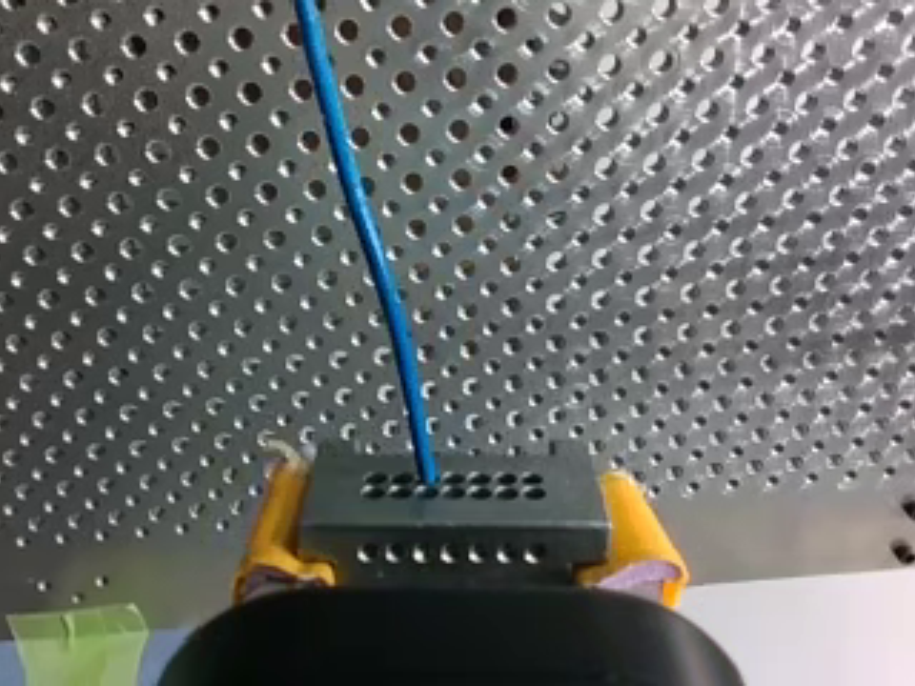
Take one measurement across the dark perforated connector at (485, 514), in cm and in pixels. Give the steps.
Actual size ~ 4.0 cm
Endpoints: (301, 514), (604, 514)
Apparent size = 604 - 301 = 303 px
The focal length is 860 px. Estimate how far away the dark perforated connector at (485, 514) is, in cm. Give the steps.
Depth = focal length * actual size / apparent size = 860 * 4.0 / 303 = 11.4 cm
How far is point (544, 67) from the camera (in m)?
0.335
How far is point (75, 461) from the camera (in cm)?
41.4
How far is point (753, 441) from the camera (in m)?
0.427
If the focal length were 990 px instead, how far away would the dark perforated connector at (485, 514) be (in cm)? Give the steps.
Depth = focal length * actual size / apparent size = 990 * 4.0 / 303 = 13.1 cm
